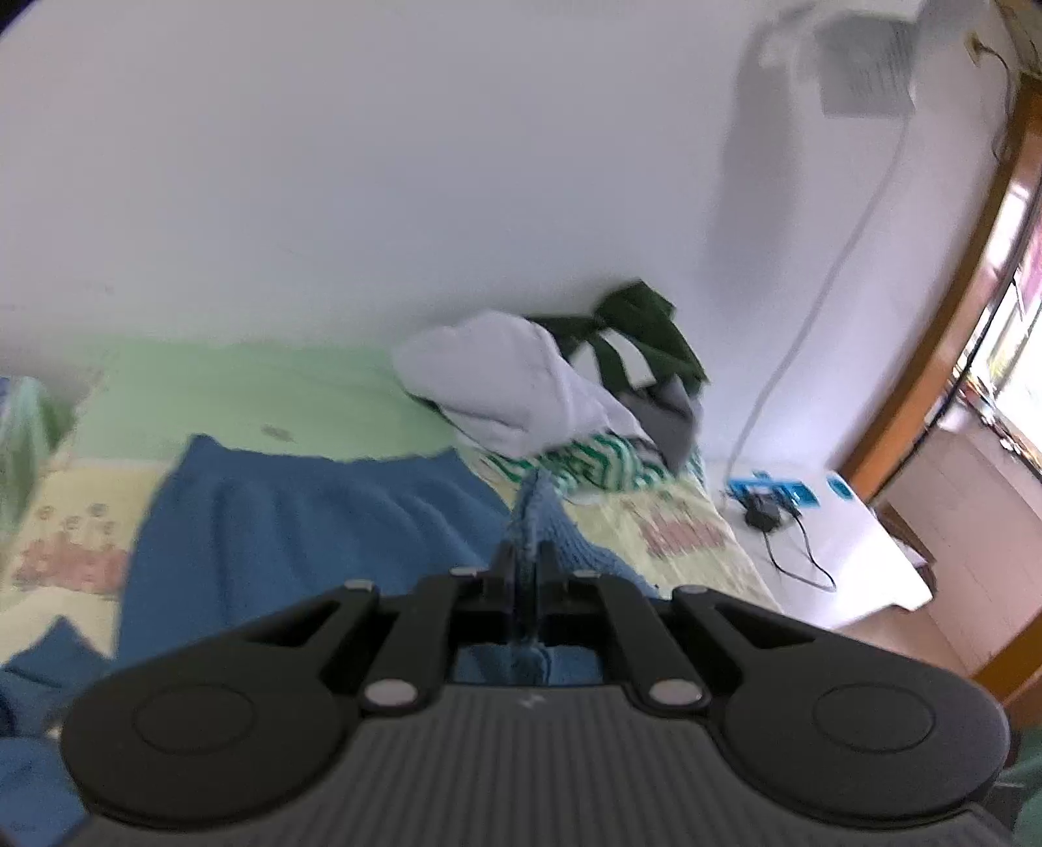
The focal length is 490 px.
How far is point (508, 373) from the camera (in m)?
0.51
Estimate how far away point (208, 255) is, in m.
0.47
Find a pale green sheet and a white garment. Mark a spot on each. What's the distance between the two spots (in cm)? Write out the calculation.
Pale green sheet: at (269, 398), depth ≈ 50.2 cm
White garment: at (497, 374), depth ≈ 50.8 cm
Offset in the image plane ≈ 26.8 cm
Depth offset = 50.8 - 50.2 = 0.6 cm
Straight-line distance = sqrt(offset in the image plane^2 + depth offset^2) = sqrt(26.8^2 + 0.6^2) = 26.8 cm
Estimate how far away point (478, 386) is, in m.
0.51
